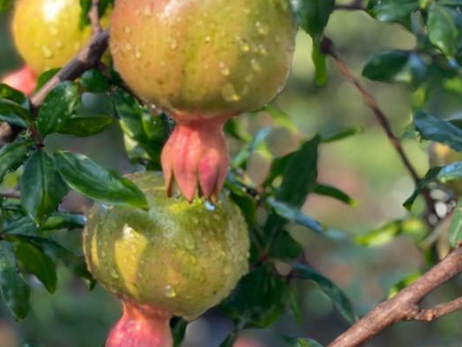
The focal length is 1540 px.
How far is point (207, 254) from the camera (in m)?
0.70
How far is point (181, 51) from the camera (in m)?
0.59
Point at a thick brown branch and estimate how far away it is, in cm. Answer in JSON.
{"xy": [413, 295], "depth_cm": 67.5}
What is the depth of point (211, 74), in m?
0.60
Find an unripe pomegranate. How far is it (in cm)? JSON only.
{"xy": [201, 52], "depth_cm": 59.5}
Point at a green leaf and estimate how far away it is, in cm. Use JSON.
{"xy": [97, 181], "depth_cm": 66.5}
